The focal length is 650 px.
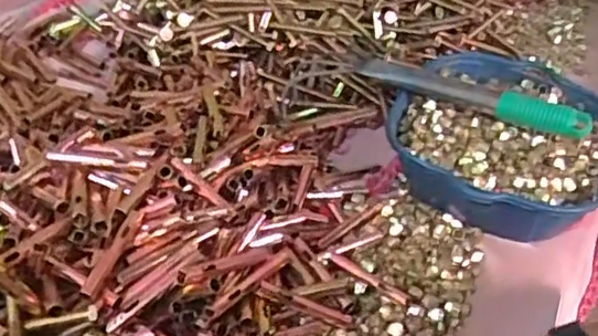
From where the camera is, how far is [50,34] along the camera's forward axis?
90.3cm

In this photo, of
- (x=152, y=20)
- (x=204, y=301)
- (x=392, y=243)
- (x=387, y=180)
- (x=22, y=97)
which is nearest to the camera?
(x=204, y=301)

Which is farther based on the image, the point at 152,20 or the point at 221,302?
the point at 152,20

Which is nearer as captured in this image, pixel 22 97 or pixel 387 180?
pixel 387 180

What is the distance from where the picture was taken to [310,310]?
534 mm

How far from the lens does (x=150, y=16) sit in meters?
0.90

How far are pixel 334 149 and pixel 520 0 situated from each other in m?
0.49

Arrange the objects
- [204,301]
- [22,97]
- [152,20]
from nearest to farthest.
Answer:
1. [204,301]
2. [22,97]
3. [152,20]

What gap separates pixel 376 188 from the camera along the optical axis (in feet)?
2.26

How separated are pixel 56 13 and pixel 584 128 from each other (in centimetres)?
76.3

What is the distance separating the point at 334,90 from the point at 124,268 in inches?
15.28

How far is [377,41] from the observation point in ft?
2.79

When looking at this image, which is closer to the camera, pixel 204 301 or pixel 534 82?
pixel 204 301

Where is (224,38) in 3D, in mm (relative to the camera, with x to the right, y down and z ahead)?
(-92, -164, 833)

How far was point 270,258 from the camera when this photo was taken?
0.55 metres

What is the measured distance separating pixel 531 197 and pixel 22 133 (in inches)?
21.18

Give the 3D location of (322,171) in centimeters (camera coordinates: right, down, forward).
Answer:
(2.6, 0.4, 67.8)

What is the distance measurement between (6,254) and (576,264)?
1.603 ft

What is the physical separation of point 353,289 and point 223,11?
431 mm

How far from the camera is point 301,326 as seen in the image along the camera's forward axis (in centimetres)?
53.4

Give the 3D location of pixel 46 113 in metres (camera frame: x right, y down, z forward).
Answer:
(-0.284, -0.063, 0.778)

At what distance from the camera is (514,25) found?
0.97 meters

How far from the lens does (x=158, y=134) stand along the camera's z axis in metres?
0.61
